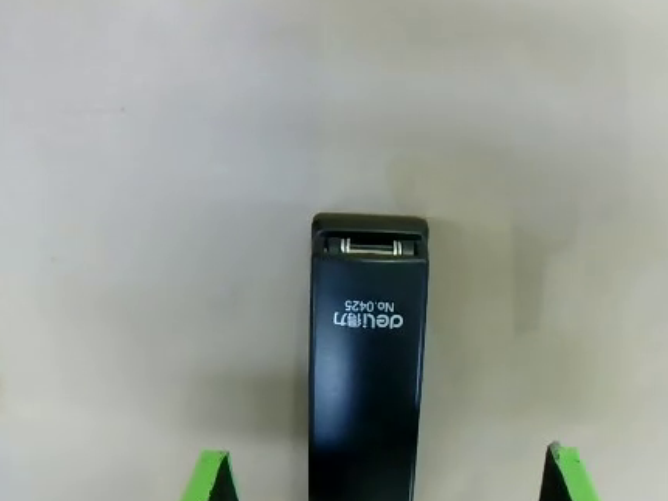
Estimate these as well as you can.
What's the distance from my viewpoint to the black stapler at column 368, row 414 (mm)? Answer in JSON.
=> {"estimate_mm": 131}
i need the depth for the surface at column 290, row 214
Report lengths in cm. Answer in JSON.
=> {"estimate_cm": 16.1}
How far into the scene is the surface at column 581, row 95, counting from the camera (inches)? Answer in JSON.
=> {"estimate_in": 5.7}
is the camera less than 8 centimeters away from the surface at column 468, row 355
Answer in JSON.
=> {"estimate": false}
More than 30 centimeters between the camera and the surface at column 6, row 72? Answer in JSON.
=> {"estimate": false}
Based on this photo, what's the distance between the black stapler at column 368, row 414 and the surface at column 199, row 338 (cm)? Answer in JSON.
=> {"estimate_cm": 6.8}
